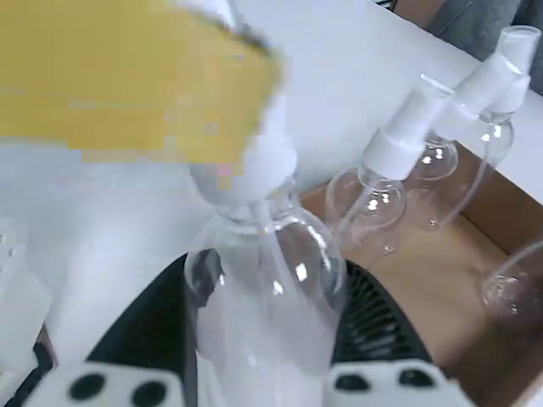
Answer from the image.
The point at (x=449, y=264) — depth? Round it. Reply in plain English. Answer: The camera sees the point at (x=449, y=264) at a depth of 28 cm.
Find which of the point at (x=80, y=393) and the point at (x=384, y=259) lies farther from the camera. Reply in plain English. Answer: In this photo, of the point at (x=80, y=393) and the point at (x=384, y=259), the more distant one is the point at (x=384, y=259).
Where along the depth axis is the point at (x=112, y=309), counting from the camera? Round it. Reply in plain English. Answer: The estimated depth of the point at (x=112, y=309) from the camera is 24 cm.
